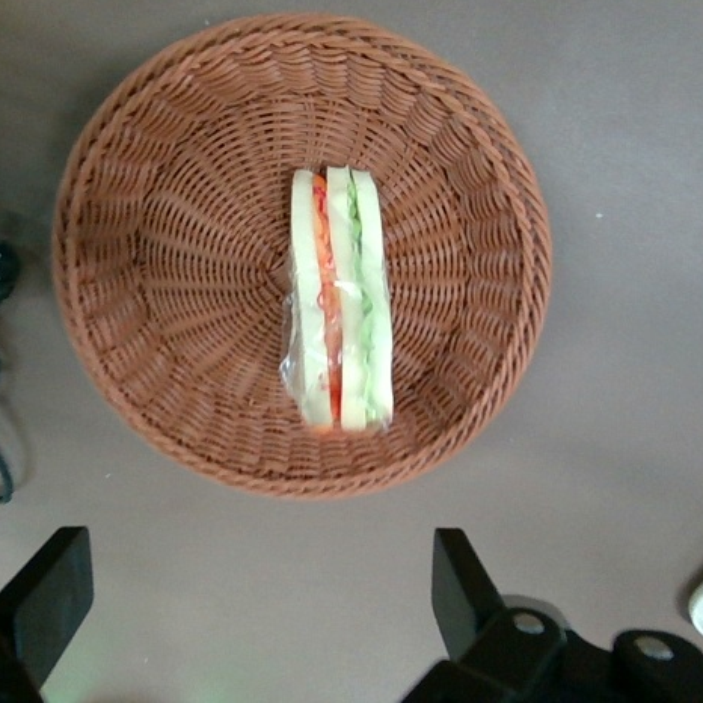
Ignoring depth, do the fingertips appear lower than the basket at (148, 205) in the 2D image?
Yes.
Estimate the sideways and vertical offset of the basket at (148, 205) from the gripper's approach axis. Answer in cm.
Move 9.1 cm to the left and 10.7 cm up.
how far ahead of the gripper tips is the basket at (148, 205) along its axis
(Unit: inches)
9.2 in ahead.
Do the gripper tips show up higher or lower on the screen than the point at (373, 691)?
In the picture, the gripper tips appear higher than the point at (373, 691).
